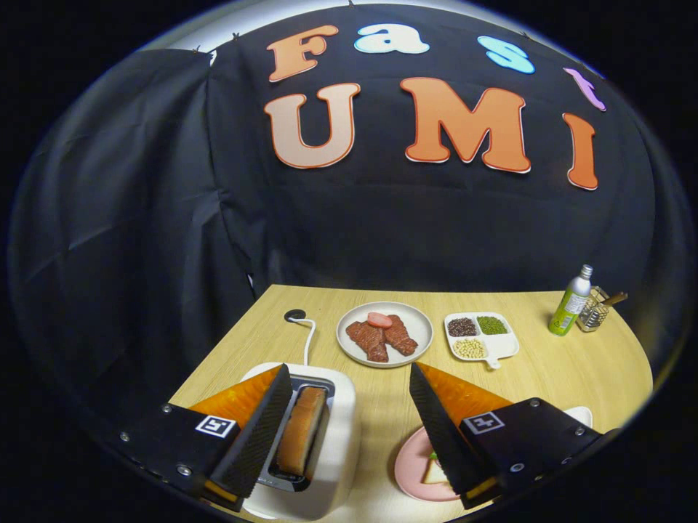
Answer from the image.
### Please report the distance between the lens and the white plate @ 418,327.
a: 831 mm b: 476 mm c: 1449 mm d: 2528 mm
b

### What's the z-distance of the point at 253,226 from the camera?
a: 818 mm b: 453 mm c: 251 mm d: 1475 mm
a

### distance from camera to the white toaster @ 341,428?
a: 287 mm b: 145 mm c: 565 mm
b

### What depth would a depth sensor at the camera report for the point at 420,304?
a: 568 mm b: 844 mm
a

